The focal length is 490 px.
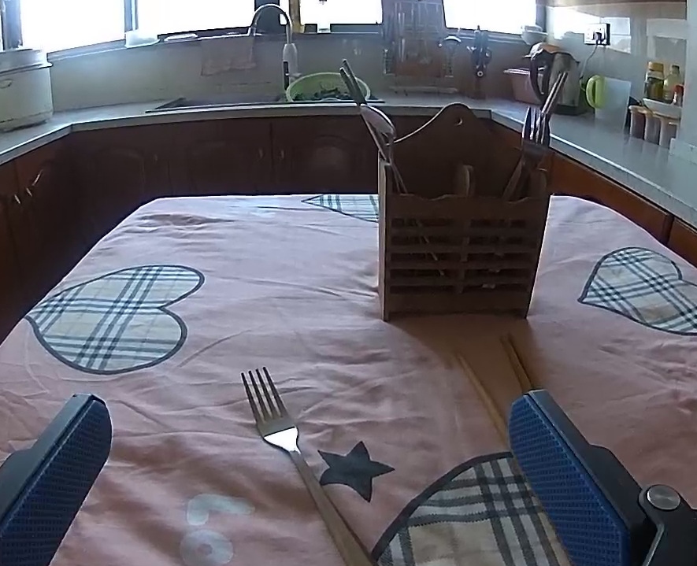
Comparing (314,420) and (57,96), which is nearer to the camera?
(314,420)

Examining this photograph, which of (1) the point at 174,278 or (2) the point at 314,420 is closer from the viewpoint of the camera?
(2) the point at 314,420

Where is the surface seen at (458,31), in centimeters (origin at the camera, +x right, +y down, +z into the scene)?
(46.9, -101.6, 177.7)

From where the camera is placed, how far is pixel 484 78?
6.020ft

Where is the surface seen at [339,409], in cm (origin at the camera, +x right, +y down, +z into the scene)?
(-0.6, 8.8, 33.2)

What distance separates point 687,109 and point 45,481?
52.22 inches

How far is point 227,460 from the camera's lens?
0.926ft

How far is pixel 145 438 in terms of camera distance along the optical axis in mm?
293

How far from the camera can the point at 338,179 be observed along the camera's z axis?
157.2 cm

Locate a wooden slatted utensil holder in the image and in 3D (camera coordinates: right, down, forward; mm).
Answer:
(461, 254), at (98, -24, 417)

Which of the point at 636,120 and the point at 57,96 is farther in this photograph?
the point at 57,96

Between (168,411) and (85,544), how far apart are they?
0.395 ft

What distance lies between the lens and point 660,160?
910 mm

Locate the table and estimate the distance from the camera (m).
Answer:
(224,286), 0.494 m

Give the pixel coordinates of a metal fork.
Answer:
(303,467)

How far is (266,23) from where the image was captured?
182.8cm

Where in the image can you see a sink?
(272, 97)

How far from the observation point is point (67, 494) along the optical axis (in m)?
0.079

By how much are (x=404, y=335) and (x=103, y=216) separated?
57.90 inches

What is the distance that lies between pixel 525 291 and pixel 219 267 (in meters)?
0.325

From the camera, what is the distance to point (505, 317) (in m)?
0.442
